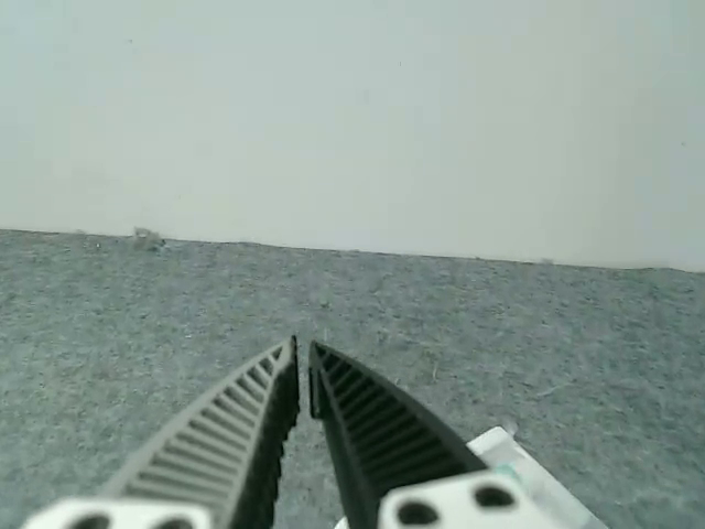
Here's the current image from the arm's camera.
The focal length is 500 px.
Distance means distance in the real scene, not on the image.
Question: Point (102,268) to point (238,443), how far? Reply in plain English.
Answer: ~35.4 cm

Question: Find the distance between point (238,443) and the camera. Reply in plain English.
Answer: 9.0 cm from the camera.

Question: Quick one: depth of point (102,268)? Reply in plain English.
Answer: That's 39.5 cm.

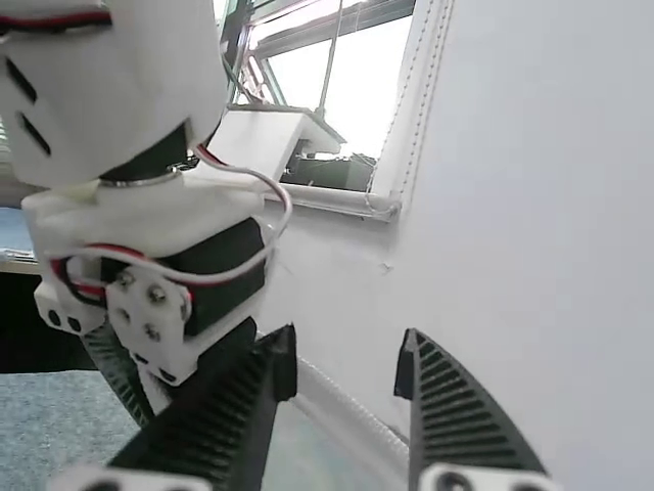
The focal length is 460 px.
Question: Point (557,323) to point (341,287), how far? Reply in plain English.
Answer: ~28.3 cm

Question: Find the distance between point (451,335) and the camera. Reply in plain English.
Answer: 47.8 cm from the camera.

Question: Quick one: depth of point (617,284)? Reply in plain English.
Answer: That's 37.6 cm.

